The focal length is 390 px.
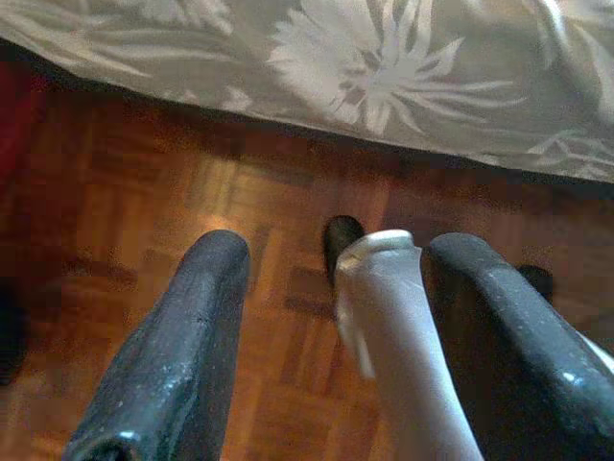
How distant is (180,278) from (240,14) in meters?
0.245

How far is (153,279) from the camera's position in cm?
66.4

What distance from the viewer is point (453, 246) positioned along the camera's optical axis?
9.1 centimetres

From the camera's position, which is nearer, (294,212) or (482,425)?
(482,425)

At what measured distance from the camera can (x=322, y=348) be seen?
0.662 m

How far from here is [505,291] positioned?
0.229 feet

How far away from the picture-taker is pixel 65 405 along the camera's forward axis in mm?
683

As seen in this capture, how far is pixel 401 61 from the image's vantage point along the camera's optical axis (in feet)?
0.881

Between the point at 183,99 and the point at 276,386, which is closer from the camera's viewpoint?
the point at 183,99

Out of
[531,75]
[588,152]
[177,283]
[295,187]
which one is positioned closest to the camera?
[177,283]

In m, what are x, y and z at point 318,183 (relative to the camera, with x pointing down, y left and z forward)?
(-0.078, -0.021, 0.648)

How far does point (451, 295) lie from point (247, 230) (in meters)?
0.584

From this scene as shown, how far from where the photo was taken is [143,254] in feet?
2.179

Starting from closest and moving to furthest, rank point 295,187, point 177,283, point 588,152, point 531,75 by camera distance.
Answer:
point 177,283, point 531,75, point 588,152, point 295,187

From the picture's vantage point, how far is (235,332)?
0.279 feet

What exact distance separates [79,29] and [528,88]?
0.350 m

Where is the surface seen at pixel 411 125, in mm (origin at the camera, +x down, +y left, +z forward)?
(-94, -95, 342)

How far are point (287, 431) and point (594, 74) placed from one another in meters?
0.660

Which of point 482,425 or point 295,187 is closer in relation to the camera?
point 482,425

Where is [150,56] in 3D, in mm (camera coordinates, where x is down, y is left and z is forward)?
(-147, 131, 322)

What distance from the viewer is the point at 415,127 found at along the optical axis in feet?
1.129

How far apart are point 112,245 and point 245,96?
446 mm

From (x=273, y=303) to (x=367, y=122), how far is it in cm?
40.1
